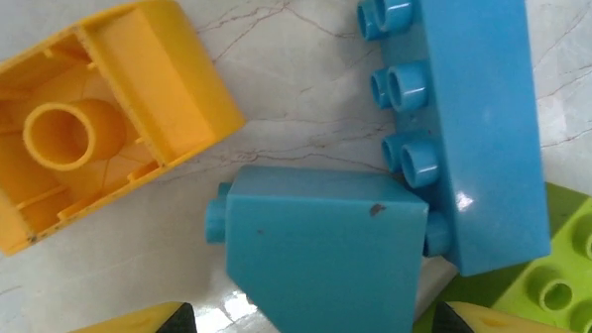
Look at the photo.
### If the picture were rotated 270 degrees clockwise, would the long blue lego near 466,106 appear above or below the upturned orange lego near 100,116?
Above

### If someone at the camera is told to take the leftmost of the two, which do they pick, the long blue lego near 466,106 or the blue sloped lego near 328,275?
The blue sloped lego

### If the upturned orange lego near 100,116's image x-coordinate (increasing rightward) were mistakenly reported using the lime green lego near 571,275's, would the value be too large or too small?
Too large

### If I want to set a napkin beside the lime green lego near 571,275 on the side facing the blue sloped lego near 328,275, which side of the lime green lego near 571,275 is that in the image, left or right?
Left

